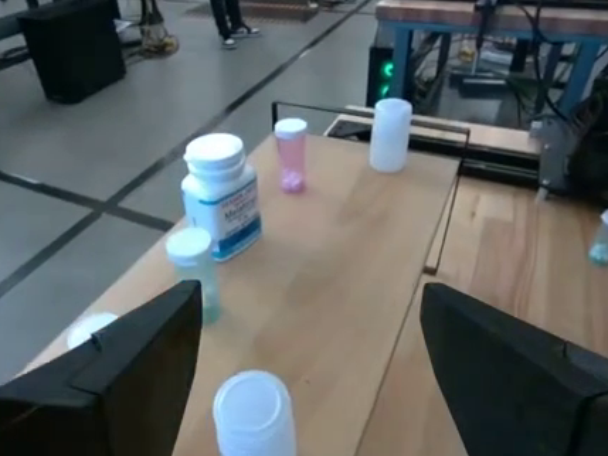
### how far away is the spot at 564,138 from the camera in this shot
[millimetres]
717 millimetres

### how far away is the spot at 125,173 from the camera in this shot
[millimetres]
2359 millimetres

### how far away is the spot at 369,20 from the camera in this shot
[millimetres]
4480 millimetres

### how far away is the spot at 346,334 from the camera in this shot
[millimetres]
284 millimetres

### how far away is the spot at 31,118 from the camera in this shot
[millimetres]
2926 millimetres

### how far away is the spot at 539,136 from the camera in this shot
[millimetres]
763 millimetres

